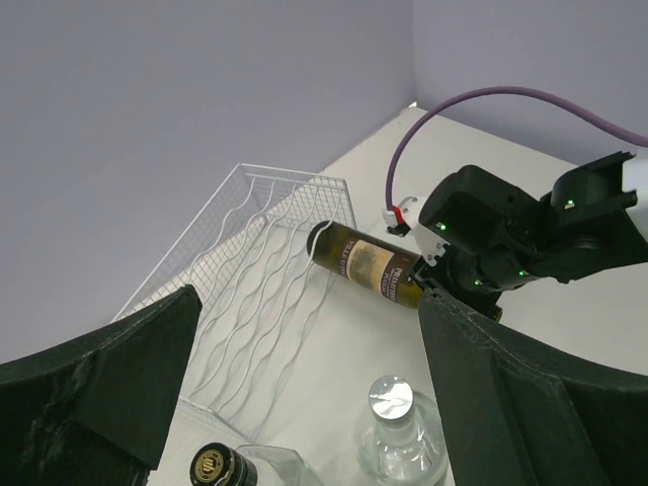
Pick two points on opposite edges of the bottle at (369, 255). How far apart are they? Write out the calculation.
Actual span ≈ 6.7 cm
Endpoints: (357, 283), (377, 239)
Span in pixels = √((377 − 357)² + (283 − 239)²) = 48 px
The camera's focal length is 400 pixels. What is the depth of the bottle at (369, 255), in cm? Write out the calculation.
Depth = focal length × actual span / span in pixels = 400 × 6.7 / 48 = 55.8 cm
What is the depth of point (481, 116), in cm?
85.1
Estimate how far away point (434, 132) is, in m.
0.867
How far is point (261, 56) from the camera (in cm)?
64.7
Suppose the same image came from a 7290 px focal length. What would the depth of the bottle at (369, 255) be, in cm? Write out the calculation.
Depth = focal length × actual span / span in pixels = 7290 × 6.7 / 48 = 1017.6 cm
